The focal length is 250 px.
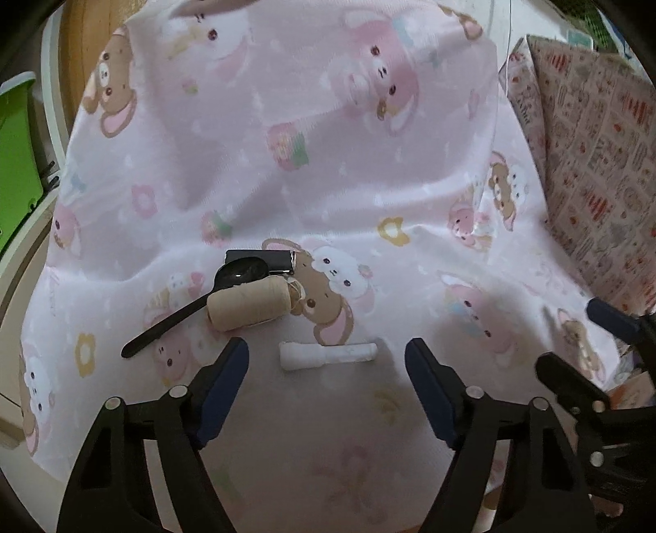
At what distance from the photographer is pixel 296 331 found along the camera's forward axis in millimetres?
146

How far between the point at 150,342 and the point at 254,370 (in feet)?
0.243

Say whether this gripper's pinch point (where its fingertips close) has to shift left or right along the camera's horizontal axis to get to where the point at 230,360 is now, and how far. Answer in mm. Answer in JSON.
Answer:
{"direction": "left", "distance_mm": 37}

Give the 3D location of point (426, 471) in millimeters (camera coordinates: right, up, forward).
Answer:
(51, -101, 91)

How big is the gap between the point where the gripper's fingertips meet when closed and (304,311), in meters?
0.030

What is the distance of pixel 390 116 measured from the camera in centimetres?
13.9

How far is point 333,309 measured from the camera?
0.518 ft

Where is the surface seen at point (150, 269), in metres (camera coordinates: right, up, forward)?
(-0.137, 0.003, 0.162)

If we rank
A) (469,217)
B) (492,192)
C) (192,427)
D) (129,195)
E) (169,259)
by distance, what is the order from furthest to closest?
(492,192)
(469,217)
(169,259)
(129,195)
(192,427)

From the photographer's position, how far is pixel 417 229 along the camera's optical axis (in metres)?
0.211

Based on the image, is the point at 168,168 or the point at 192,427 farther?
the point at 168,168

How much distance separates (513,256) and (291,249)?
21.9cm

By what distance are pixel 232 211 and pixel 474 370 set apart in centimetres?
19.6

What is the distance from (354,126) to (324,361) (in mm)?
143

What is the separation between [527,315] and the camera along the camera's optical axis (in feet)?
0.510

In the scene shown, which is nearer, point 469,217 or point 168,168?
point 168,168

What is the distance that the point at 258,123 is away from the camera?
13.2cm

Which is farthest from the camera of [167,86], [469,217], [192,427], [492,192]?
[492,192]

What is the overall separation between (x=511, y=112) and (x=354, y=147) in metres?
0.215

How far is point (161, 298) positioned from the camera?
5.97 inches

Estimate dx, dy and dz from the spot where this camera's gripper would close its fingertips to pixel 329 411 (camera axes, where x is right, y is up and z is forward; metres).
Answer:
(0.002, -0.035, -0.015)

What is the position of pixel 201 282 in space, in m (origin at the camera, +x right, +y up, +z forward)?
(-0.089, -0.006, 0.164)

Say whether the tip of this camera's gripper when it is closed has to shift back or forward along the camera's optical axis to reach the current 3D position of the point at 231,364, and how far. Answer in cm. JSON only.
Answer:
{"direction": "back", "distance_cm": 4.1}

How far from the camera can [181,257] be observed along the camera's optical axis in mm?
172

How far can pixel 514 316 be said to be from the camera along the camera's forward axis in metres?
0.156

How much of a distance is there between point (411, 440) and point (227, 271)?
0.150 m
